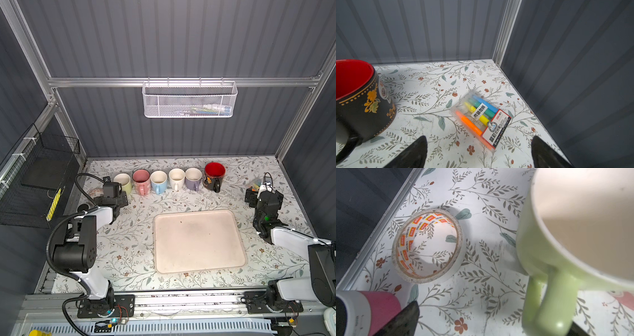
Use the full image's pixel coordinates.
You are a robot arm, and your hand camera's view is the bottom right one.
<question>How far left or right should I steer the arm to line up with the tape roll at (427,245)? Roughly is fine. Don't use digits.</question>
<answer>left seventy-three millimetres</answer>
<question>Is the gap between the fingertips and the pink-and-white cylinder at (360,315) smaller than 60 millimetres? Reply YES or NO.</question>
<answer>NO</answer>
<question>Give me the range from the camera to the tape roll at (427,245). Roughly is fine. Don't use digits.</question>
<answer>one hundred seventy-seven millimetres</answer>
